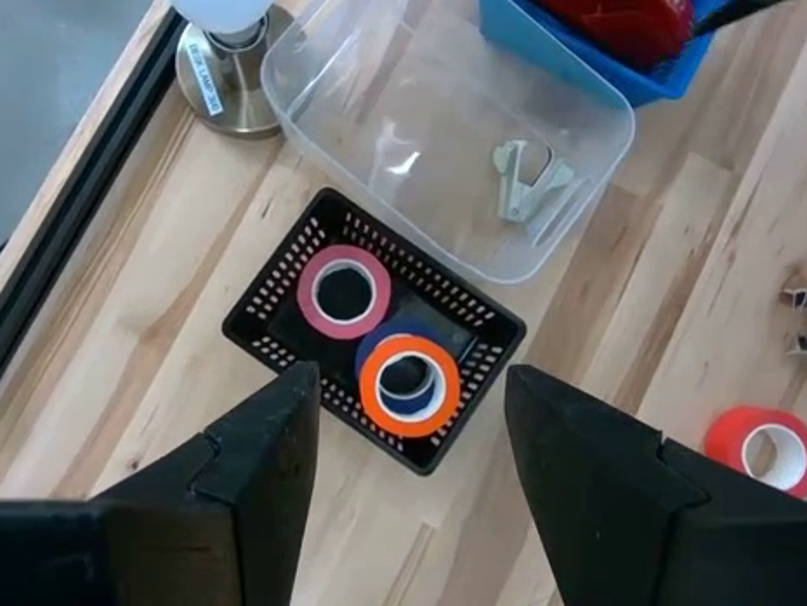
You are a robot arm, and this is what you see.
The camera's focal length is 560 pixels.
Query: fingertips to the red-orange tape roll at (410,379) under 5.3 inches? (yes/no)
Result: No
